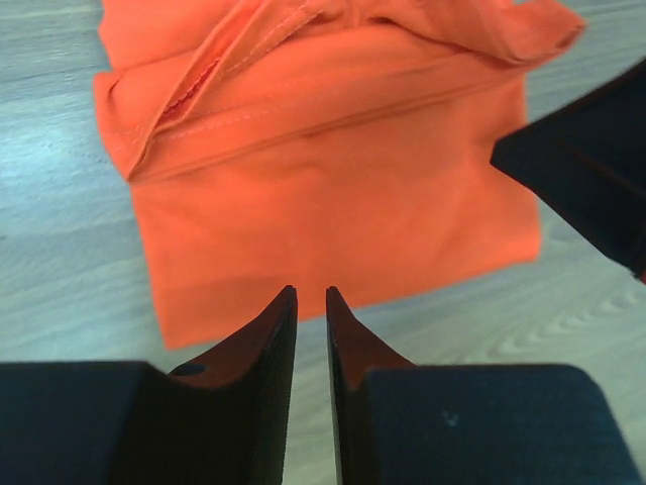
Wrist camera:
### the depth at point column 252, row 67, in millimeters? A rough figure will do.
161

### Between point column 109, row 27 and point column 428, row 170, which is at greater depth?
point column 428, row 170

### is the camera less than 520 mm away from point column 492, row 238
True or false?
True

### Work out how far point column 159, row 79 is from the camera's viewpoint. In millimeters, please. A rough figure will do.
152

